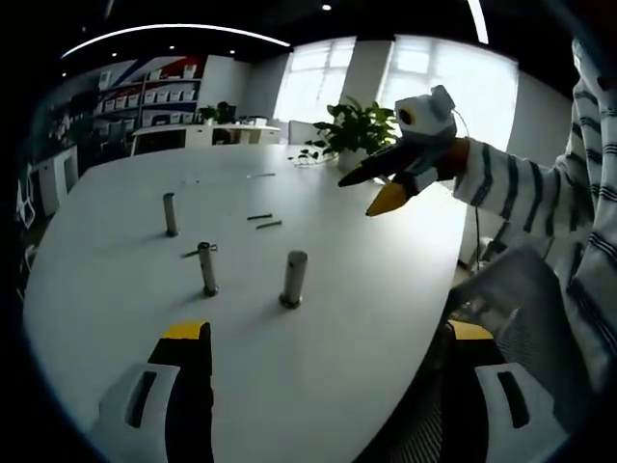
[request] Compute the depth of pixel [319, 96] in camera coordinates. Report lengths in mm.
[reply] approx. 2972mm
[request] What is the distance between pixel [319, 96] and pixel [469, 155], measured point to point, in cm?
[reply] approx. 361.0cm
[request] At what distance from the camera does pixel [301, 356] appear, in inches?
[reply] approx. 6.6in
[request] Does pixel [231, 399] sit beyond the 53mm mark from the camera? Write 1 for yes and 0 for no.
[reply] 1
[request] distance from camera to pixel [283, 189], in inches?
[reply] approx. 20.5in
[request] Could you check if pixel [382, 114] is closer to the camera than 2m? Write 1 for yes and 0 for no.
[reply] 1
